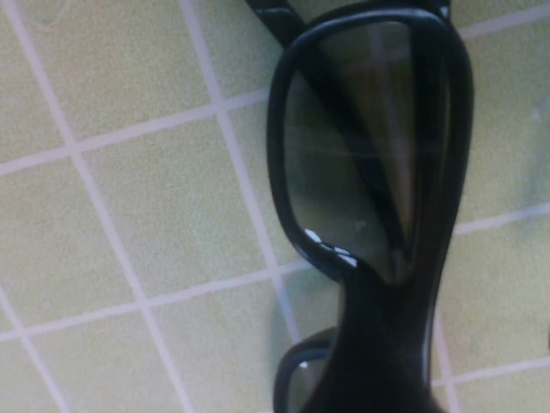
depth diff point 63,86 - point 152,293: -0.02 metres.
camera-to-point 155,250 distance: 0.15 metres.
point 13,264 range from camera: 0.15 metres.
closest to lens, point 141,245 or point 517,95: Point 517,95.
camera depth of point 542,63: 0.13 metres.
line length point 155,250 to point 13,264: 0.04 metres.
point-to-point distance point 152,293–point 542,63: 0.12 metres.
